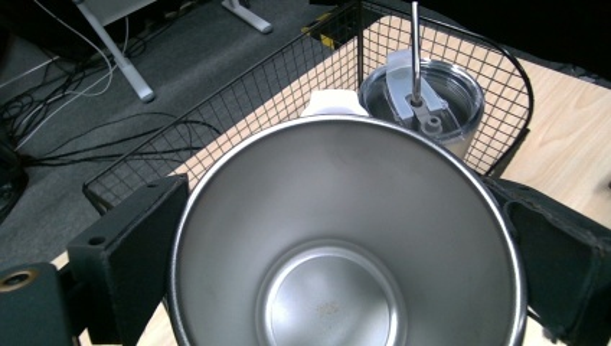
The z-distance from the camera to the surface at (x=98, y=87) is 6 feet.
From the lens, the surface at (x=16, y=149) is about 5 feet away.
The scene depth at the surface at (x=286, y=35) is 6 feet.
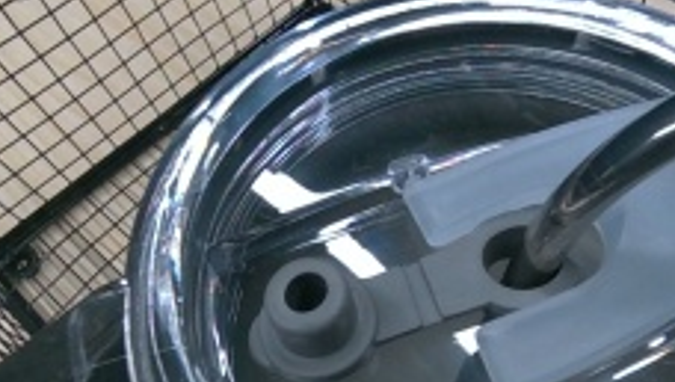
The z-distance from the camera to the surface at (x=131, y=72) is 1 foot.
